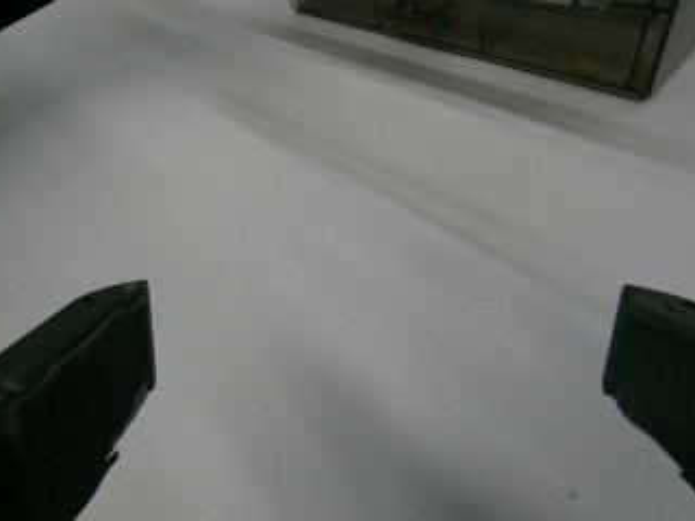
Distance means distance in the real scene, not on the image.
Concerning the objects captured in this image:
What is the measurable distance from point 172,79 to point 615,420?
1.024ft

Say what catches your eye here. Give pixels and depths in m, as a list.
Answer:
- box [522,33]: 0.223 m

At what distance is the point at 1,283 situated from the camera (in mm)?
235

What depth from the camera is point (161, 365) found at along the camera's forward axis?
18.2 cm

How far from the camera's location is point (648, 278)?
156 mm

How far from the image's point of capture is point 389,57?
0.264 m

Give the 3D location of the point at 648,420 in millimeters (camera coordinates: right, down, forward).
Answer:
(53, 28, 85)

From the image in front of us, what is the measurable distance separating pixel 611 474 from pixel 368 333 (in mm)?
81

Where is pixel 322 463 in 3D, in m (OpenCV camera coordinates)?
(-0.008, 0.063, 0.147)

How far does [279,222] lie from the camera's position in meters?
0.211

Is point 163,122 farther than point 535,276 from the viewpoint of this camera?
Yes

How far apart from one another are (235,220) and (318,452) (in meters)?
0.115

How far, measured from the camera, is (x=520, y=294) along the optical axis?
0.536ft

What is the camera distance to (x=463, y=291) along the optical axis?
0.169m

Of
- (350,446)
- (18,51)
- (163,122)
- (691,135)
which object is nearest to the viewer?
(350,446)

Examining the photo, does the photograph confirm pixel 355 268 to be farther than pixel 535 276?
Yes

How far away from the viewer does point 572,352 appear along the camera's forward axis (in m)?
0.148

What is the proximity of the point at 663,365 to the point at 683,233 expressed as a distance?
0.345 ft
